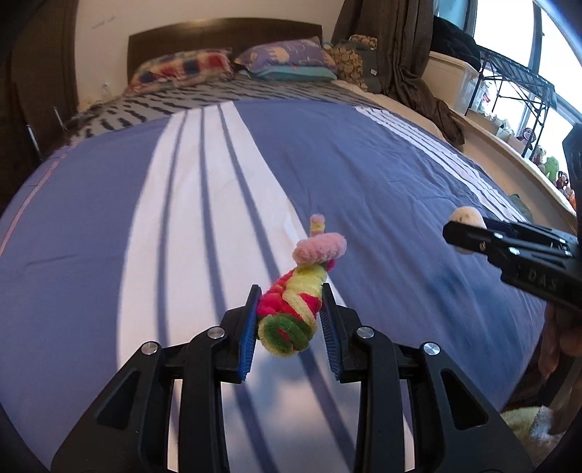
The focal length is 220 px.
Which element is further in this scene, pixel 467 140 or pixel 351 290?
pixel 467 140

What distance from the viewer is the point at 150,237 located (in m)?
0.22

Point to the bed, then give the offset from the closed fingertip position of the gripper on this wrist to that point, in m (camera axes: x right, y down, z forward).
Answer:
[364,164], offset (0.129, -0.162, 0.245)

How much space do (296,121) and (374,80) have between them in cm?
109.4

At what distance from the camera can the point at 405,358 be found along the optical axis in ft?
0.21

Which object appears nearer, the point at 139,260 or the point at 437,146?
the point at 139,260

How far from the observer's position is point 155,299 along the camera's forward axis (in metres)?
0.17

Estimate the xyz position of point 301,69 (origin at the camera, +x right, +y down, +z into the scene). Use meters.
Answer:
(0.057, -1.038, 1.128)

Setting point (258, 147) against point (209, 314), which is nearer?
point (209, 314)

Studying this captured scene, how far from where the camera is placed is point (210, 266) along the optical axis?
0.20m

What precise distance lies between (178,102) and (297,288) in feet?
3.15

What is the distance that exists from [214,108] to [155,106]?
391 mm

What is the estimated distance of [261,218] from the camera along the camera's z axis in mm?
249

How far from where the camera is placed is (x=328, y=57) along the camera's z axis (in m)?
1.18

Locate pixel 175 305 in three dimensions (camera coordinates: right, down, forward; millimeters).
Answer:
(-99, 59, 166)

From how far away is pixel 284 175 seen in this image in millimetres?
319

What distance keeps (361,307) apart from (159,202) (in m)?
0.27

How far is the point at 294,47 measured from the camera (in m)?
1.09
